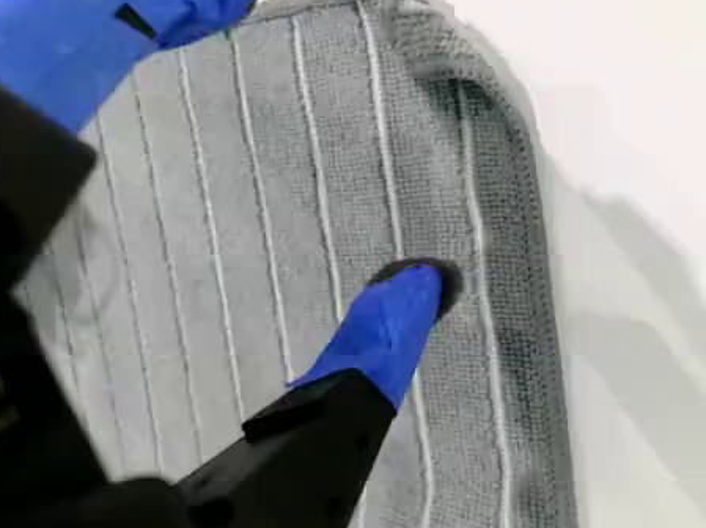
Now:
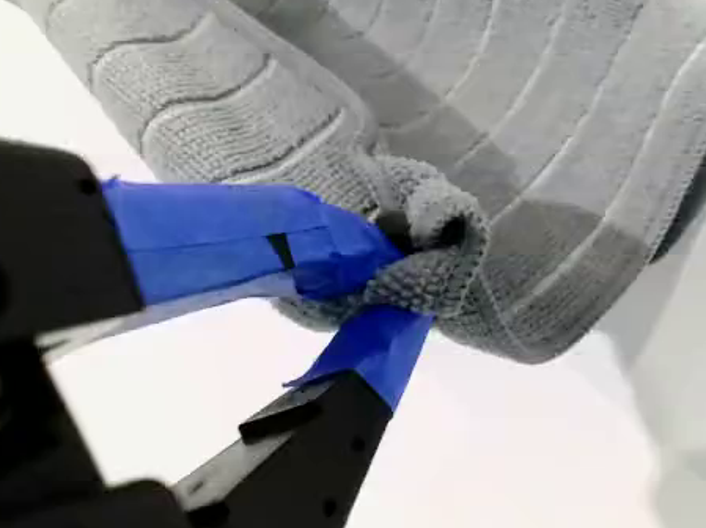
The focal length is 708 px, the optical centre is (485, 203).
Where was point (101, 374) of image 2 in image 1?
out of view
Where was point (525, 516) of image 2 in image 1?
out of view
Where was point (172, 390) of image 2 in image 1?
out of view
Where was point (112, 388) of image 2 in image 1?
out of view
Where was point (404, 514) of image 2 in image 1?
out of view
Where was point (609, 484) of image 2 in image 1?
out of view
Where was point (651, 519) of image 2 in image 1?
out of view
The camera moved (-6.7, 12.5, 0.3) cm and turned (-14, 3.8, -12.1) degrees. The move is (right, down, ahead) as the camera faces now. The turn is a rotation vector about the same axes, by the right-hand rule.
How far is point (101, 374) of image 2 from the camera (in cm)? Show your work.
Match in image 1: out of view, so can't triangulate
Depth by eye ≈ 37.3 cm
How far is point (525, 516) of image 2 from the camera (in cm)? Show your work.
Match in image 1: out of view, so can't triangulate
Depth by eye ≈ 24.2 cm
